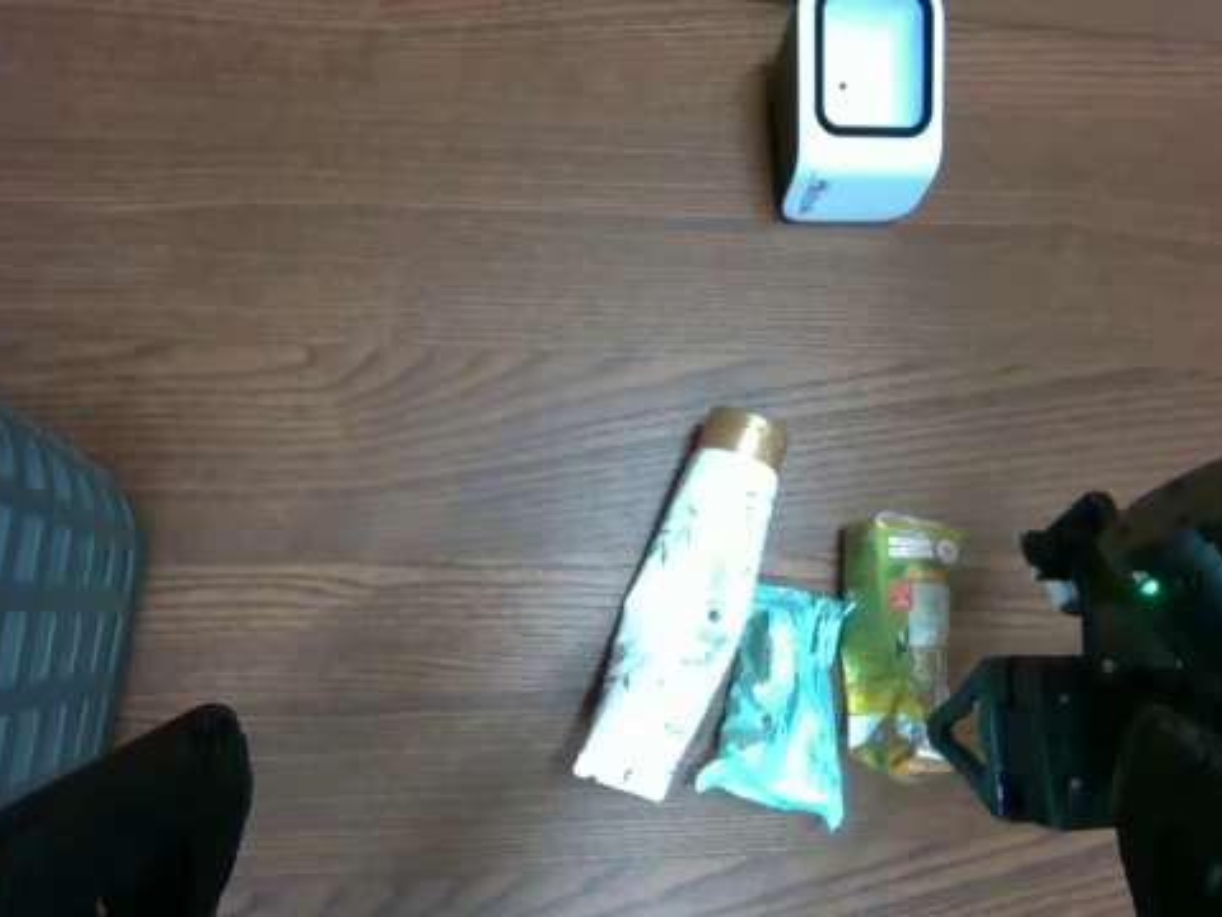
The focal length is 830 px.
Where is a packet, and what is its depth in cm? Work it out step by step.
Pixel: (775, 765)
Opposite edges: (768, 803), (827, 600)
Size in pixels = √((827 - 768)² + (803 - 600)²) = 211 px
Physical size ≈ 11.2 cm
Depth = focal length · physical size / size in pixels = 830 · 11.2 / 211 = 44.1 cm
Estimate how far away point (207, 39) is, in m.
0.494
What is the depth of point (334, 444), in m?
0.458
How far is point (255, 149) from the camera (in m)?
0.485
